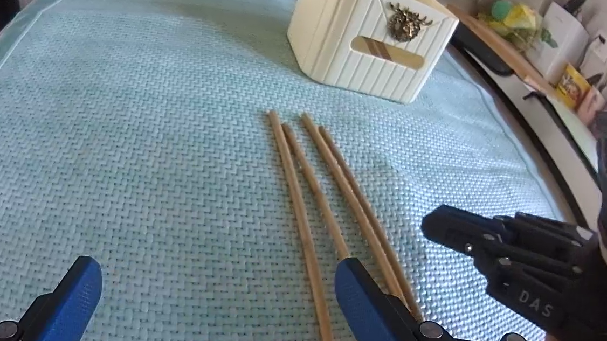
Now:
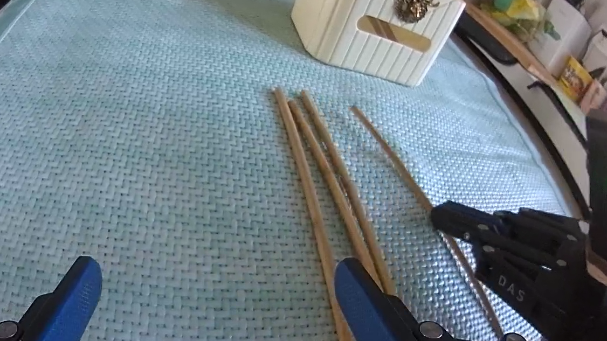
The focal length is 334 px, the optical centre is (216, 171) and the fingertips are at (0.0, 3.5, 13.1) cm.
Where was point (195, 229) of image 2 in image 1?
[191, 250]
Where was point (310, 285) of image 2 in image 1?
[299, 303]
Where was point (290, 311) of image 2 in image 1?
[279, 327]
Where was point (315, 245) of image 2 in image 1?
[304, 264]
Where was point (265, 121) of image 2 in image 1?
[259, 144]
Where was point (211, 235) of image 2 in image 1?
[206, 255]
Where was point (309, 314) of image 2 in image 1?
[297, 330]
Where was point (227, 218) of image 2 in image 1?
[221, 239]
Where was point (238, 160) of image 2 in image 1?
[232, 183]
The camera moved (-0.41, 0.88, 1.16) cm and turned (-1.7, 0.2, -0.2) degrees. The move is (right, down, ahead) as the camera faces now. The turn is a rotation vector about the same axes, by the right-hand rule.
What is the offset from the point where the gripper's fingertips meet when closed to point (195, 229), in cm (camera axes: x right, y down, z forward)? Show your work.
Match in image 1: (191, 250)
Lens distortion: too large to triangulate
Depth by eye ≈ 18.0 cm
Right of the camera = (x − centre x) × depth ÷ focal length = (195 − 216) × 18.0 ÷ 334 = -1.1 cm
Down from the camera = (y − centre y) × depth ÷ focal length = (229 − 171) × 18.0 ÷ 334 = 3.1 cm
From the fingertips = (right, down, depth) − fingertips = (-1.1, 3.1, 18.0) − (0.0, 3.5, 13.1) = (-1.1, -0.4, 4.9) cm
Between the fingers? no
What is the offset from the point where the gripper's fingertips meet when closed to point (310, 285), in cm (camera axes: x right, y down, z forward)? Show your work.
Match in image 1: (299, 303)
Lens distortion: noticeable, but triangulation still works here
Corrected for the turn = (299, 303) rotated by (1.7, -0.2, 0.2) degrees = (296, 292)
Shift in x = 296 − 310 = -14 px
Pixels from centre = 296 − 216 = 80 px
Depth = (focal length × move right − pixels from centre × move ahead) ÷ shift = (334 × (-0.41) − 80 × 1.16) ÷ (-14) = (-136.94 − 92.8) ÷ (-14) = -229.74 ÷ (-14) = 16.4 cm
Right of the camera ≈ 5.0 cm
Down from the camera ≈ 6.0 cm
From the fingertips = (right, down, depth) − fingertips = (5.0, 6.0, 16.4) − (0.0, 3.5, 13.1) = (5.0, 2.5, 3.3) cm
Between the fingers? no
